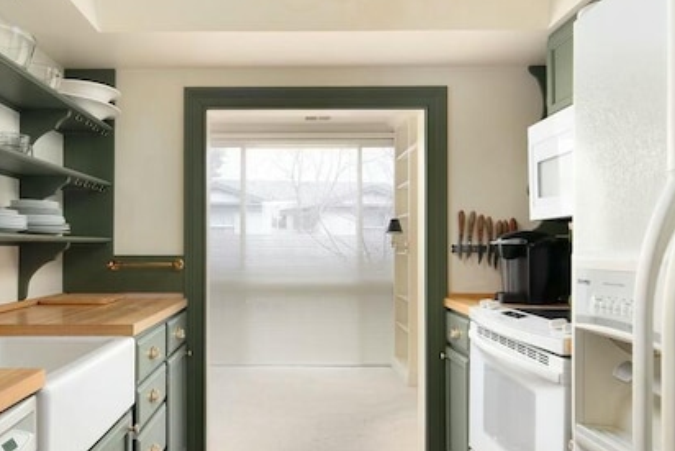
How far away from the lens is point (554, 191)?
2.20 metres

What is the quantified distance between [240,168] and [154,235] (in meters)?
2.56

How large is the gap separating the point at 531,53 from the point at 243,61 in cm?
138

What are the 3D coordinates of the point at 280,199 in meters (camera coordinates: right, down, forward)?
(-0.57, -0.25, 5.16)

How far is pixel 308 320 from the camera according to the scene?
514cm

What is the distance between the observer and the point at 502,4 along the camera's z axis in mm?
2376

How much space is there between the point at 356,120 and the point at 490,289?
9.10 ft

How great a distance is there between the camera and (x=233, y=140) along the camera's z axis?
5.09 metres

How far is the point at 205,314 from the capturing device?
2617 millimetres

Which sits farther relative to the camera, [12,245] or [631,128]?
[12,245]

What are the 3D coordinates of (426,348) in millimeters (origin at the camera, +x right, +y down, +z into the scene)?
(441, 621, 2687)

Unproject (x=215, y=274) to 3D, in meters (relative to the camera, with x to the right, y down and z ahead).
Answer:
(-1.20, 0.48, 5.06)

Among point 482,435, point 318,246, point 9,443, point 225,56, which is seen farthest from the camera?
point 318,246

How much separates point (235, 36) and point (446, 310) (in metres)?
1.63

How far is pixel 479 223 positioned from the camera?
2.75 metres

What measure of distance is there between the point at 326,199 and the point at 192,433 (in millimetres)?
3022

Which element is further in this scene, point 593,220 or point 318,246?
point 318,246

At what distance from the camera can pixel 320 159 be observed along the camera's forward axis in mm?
5207

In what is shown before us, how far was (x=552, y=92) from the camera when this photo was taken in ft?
7.92

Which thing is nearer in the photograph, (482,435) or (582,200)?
(582,200)

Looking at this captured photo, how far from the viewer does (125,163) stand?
2.63 m

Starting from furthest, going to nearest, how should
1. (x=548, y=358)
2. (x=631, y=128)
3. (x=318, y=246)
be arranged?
1. (x=318, y=246)
2. (x=548, y=358)
3. (x=631, y=128)

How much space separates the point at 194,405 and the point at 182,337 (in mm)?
365
